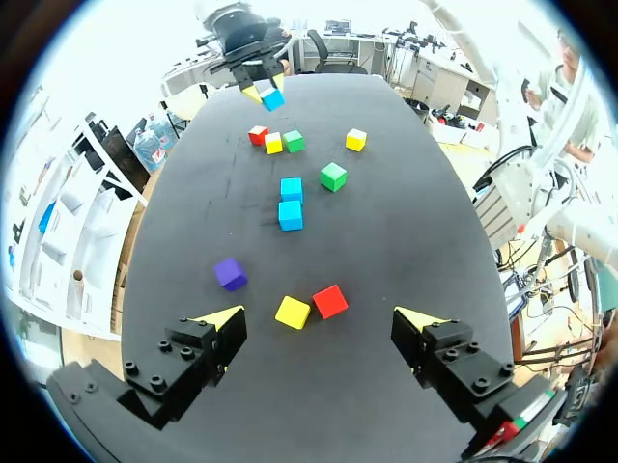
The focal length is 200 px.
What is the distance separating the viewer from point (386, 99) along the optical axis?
1.612 ft

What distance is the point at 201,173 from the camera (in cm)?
36.0

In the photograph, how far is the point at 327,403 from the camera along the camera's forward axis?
184mm

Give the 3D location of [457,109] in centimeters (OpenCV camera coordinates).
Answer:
(142.3, -129.7, 141.3)

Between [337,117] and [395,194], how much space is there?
0.854 ft

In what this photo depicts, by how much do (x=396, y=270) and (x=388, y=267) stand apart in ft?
0.039

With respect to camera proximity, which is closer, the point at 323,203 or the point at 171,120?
the point at 323,203

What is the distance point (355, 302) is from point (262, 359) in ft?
0.458

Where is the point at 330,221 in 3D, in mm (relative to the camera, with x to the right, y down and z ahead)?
(18, -21, 299)

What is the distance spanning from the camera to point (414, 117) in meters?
0.448

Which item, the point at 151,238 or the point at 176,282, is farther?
the point at 151,238

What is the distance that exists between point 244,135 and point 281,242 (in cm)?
29.9

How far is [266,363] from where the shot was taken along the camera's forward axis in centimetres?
21.0

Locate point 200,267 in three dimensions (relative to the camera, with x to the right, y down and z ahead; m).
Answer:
(-0.178, 0.048, 0.268)

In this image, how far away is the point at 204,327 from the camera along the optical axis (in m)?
0.067

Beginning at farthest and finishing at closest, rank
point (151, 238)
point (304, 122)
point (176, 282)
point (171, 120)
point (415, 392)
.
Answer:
1. point (171, 120)
2. point (304, 122)
3. point (151, 238)
4. point (176, 282)
5. point (415, 392)

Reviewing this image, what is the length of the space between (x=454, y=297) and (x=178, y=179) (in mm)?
560

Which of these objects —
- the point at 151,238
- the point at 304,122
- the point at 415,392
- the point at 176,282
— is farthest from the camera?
the point at 304,122

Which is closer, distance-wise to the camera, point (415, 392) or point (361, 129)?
point (415, 392)

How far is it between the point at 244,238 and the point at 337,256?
138mm

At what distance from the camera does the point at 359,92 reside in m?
0.513

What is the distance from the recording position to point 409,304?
239 mm

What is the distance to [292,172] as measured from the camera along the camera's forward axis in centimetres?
34.7
